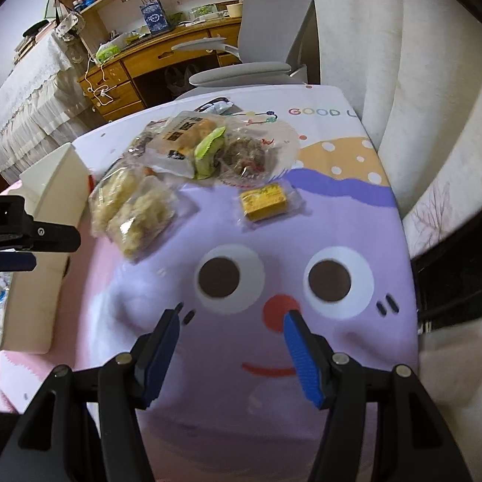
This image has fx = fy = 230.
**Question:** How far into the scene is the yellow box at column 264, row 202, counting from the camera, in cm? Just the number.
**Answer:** 20.9

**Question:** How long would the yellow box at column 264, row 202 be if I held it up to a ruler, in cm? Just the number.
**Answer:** 4.3

